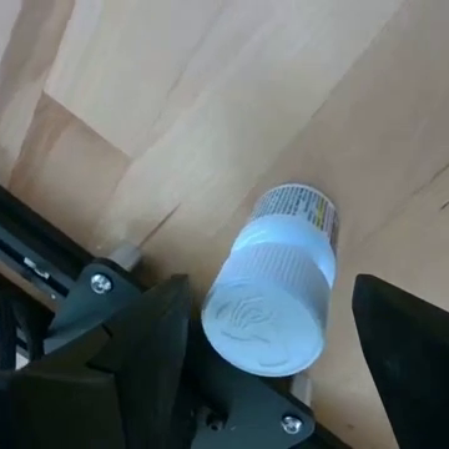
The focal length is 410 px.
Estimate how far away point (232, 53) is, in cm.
14.1
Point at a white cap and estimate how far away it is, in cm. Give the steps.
Location: (265, 309)
Edge pixels: (257, 375), (273, 243)
Size in pixels = sqrt((273 - 257)^2 + (375 - 243)^2) = 133 px
True size ≈ 3.7 cm
Distance from the camera = focal length * true size / size in pixels = 410 * 3.7 / 133 = 11.4 cm
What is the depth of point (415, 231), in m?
0.15
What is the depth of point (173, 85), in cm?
15.2
